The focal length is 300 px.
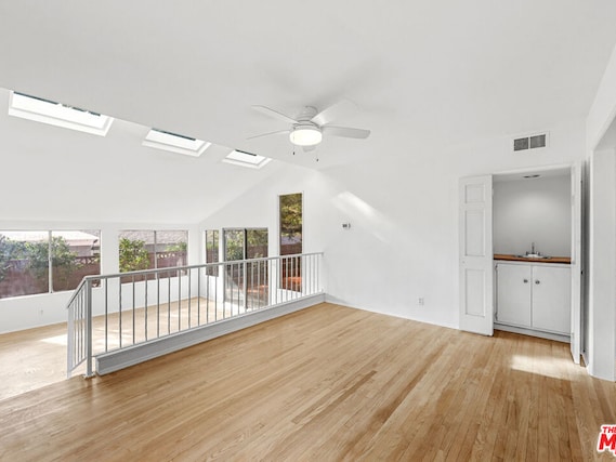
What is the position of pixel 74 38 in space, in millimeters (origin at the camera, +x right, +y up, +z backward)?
(-1606, 1321, -2020)

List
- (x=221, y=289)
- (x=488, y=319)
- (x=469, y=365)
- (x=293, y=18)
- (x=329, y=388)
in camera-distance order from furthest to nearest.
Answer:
(x=221, y=289)
(x=488, y=319)
(x=469, y=365)
(x=329, y=388)
(x=293, y=18)

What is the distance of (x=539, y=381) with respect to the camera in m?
2.93

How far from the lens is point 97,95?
284cm

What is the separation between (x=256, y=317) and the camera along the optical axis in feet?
15.4

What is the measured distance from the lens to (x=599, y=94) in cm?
283

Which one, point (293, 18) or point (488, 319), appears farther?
point (488, 319)

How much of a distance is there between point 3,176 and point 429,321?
708 cm

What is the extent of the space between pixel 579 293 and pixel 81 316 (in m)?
5.52

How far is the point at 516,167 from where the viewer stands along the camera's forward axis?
4.05 m

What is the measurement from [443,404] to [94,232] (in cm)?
792

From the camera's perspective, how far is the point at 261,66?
2.41 metres

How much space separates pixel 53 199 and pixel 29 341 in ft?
8.95

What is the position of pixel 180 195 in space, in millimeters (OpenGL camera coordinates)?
(-2994, 833, -6930)

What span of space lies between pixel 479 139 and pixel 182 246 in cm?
794

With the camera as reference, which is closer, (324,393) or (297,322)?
(324,393)

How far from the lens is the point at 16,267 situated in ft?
20.1

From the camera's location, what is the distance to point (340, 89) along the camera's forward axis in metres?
2.77

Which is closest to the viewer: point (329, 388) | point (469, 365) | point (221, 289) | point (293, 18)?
point (293, 18)

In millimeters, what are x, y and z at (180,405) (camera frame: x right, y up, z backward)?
(-1071, -1459, -2477)

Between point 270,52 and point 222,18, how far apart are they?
43 centimetres

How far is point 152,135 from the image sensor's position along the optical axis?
16.6 ft
